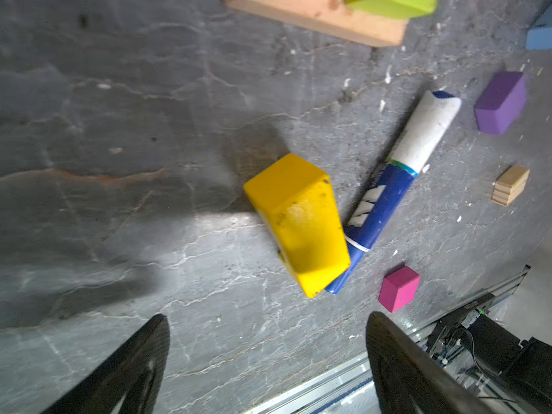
Depth reading at the marker pen @ x=400, y=171?
approximately 135 mm

Depth reading at the yellow arch @ x=296, y=222?
approximately 93 mm

Depth reading at the surface at x=83, y=184?
approximately 77 mm

Depth reading at the surface at x=373, y=232?
approximately 142 mm

Depth reading at the surface at x=245, y=117?
approximately 94 mm

Depth reading at the surface at x=18, y=51?
approximately 57 mm

Give me the range from the camera to the surface at x=123, y=42.
approximately 66 mm

